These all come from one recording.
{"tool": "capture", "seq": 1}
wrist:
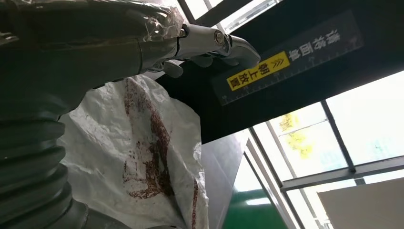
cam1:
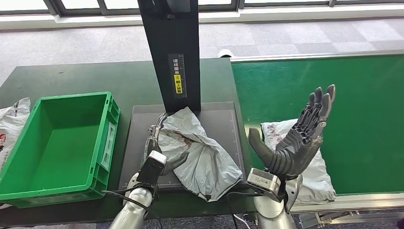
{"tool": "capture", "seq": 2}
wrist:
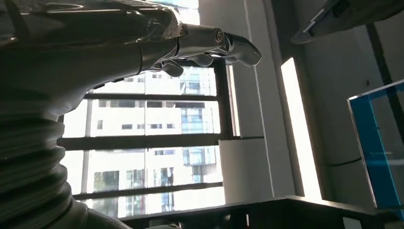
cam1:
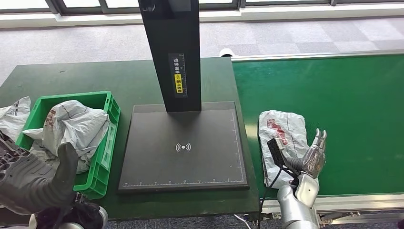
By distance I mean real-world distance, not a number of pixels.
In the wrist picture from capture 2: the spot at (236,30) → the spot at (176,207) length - 208 cm
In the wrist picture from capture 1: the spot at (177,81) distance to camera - 33 cm
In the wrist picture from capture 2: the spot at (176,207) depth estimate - 213 cm
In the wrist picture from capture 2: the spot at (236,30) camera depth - 241 cm
